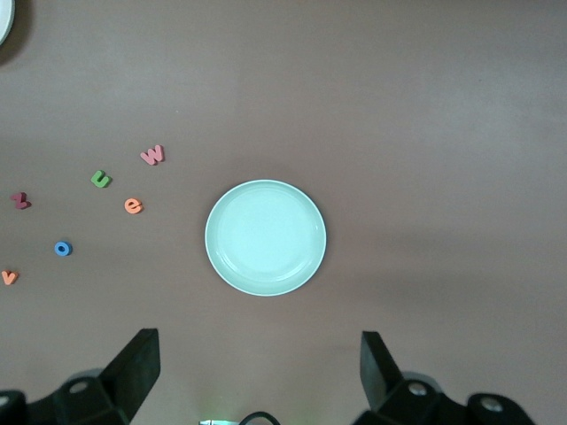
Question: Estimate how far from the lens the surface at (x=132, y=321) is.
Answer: I'd say 62.0 centimeters.

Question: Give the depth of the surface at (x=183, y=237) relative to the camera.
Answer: The depth is 58.7 centimeters.

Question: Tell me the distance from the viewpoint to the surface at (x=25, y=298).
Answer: The surface at (x=25, y=298) sits about 61.2 centimeters away.

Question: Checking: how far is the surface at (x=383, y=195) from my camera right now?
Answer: 56.7 centimeters or so.

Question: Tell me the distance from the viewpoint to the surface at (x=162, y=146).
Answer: 55.4 centimeters, roughly.

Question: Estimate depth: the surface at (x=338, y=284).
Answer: Around 60.1 centimeters.

